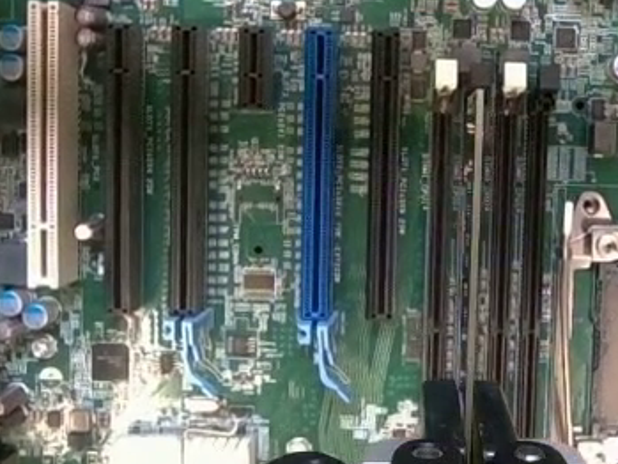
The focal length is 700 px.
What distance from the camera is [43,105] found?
0.718 ft

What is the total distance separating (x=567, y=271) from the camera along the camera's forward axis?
0.22 metres

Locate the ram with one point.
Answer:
[475,252]

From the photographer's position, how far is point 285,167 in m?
0.23

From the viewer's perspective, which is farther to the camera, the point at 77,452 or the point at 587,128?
the point at 77,452

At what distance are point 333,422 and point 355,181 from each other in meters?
0.08

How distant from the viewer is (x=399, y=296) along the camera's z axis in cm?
22.8

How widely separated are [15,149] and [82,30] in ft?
0.15

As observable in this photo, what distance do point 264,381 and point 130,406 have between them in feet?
0.15

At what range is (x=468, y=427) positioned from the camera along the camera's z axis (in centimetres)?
13.4

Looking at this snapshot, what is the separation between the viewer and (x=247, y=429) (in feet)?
0.78

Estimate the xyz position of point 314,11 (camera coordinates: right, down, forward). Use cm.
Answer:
(0.2, -7.0, 22.1)

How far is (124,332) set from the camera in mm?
239

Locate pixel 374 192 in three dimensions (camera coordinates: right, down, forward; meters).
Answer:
(0.021, -0.012, 0.216)

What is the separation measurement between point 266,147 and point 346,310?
0.193 ft

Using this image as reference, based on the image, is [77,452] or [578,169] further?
[77,452]

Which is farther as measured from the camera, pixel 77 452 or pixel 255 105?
pixel 77 452

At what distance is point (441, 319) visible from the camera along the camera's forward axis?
0.737 ft
